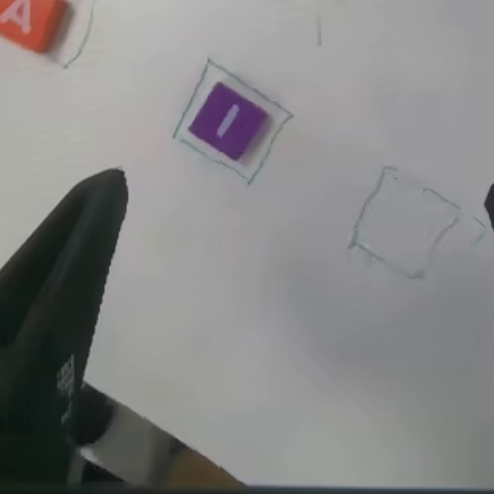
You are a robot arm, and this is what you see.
Prompt: Planning a pinch grasp: is the purple block narrower than the 6.7 cm finger gap? True or false?
Response: True

Prompt: Planning a pinch grasp: is the green-outlined square located at (216, 75) narrower than the 2.5 cm finger gap? True or false?
Response: False

Prompt: What is the direct line distance between the purple block located at (227, 124) and the green-outlined square located at (216, 75)? Answer in a sentence.
Response: A straight line from the purple block located at (227, 124) to the green-outlined square located at (216, 75) would be 2.9 cm long.

